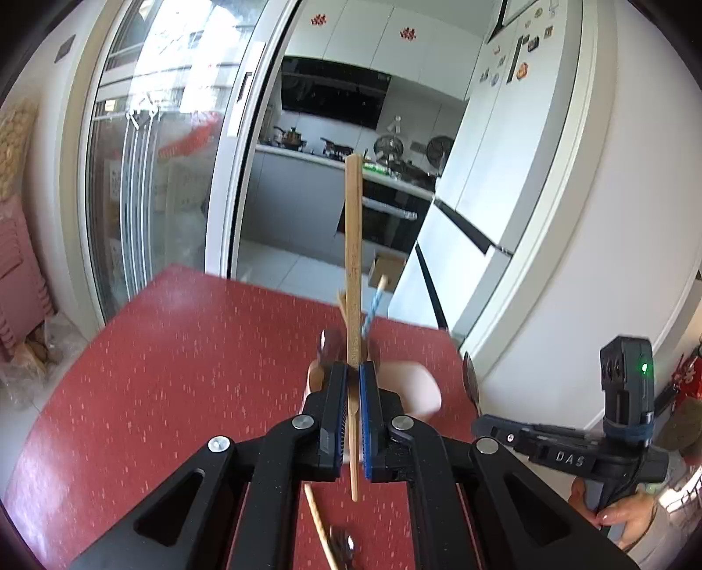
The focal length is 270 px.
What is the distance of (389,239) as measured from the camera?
196.7cm

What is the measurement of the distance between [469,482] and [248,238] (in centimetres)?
222.7

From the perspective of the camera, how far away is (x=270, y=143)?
5.878 ft

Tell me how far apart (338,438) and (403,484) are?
0.325m

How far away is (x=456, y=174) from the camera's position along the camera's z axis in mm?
1044

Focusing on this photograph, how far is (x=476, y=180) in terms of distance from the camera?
80.4 centimetres

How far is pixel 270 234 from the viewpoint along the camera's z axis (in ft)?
6.567

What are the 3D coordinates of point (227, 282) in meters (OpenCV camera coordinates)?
(-0.298, -0.042, 0.588)

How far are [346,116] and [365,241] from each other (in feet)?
3.672

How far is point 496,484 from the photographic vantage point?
0.049 metres

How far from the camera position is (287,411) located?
364mm

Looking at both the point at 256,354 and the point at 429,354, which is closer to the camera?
the point at 256,354

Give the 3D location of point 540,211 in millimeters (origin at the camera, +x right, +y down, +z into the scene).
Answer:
(376, -179, 432)

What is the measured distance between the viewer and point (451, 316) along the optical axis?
755mm

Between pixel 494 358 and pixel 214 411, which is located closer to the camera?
pixel 214 411

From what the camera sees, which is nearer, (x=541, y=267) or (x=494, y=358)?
(x=541, y=267)

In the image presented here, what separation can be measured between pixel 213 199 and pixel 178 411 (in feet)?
1.441
